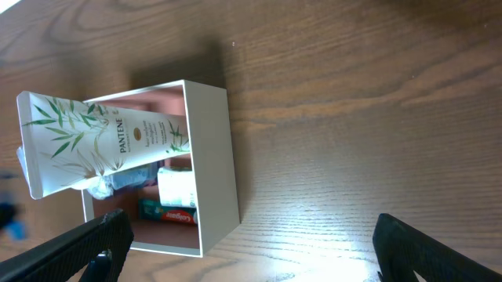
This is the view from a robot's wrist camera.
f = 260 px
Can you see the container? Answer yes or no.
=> yes
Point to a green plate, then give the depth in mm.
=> I can't tell, because I don't see any green plate.
